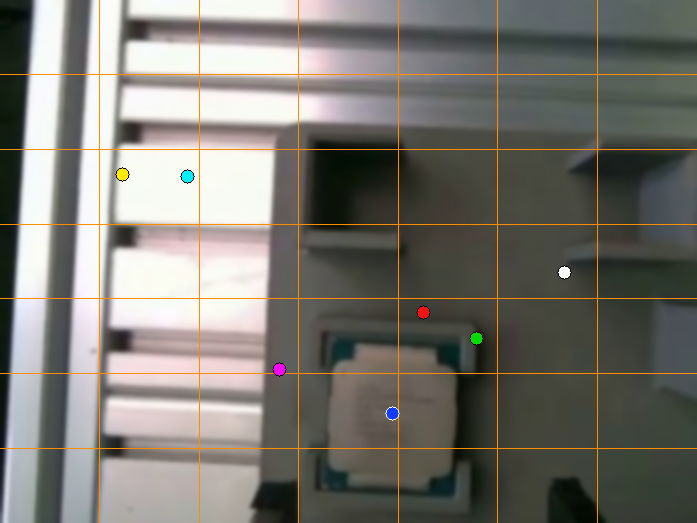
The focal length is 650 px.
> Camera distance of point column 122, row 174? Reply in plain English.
Maybe 25.4cm.
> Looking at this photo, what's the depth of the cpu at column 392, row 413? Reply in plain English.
22.2cm.
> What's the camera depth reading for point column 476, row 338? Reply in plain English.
Looks like 23.6cm.
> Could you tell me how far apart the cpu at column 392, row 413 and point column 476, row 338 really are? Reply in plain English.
4.2cm or so.
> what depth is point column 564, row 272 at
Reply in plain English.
The depth is 23.4cm.
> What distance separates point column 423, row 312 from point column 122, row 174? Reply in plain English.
It comes to 12.7cm.
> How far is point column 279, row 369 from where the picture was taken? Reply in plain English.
Around 24.0cm.
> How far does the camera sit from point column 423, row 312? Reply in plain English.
Somewhere near 23.7cm.
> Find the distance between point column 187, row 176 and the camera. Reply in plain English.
Point column 187, row 176 sits about 25.2cm away.
